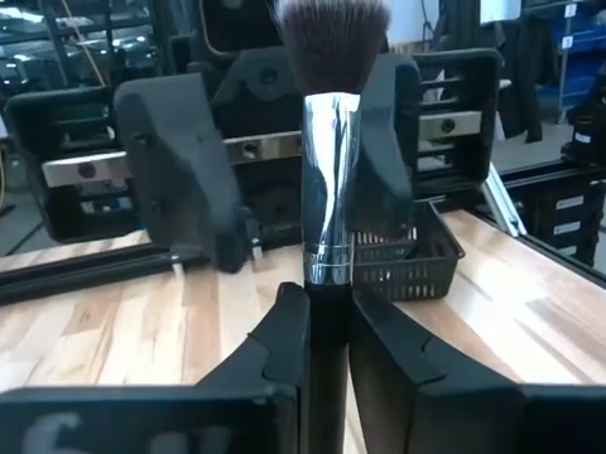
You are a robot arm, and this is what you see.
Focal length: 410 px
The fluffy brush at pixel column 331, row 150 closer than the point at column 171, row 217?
yep
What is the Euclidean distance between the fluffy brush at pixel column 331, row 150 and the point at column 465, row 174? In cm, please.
11.3 cm
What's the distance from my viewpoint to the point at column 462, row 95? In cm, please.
17.1 cm
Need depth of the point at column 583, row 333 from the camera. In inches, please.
13.3 in
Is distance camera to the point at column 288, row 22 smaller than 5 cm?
nope
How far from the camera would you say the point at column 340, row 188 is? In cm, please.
9.4 cm
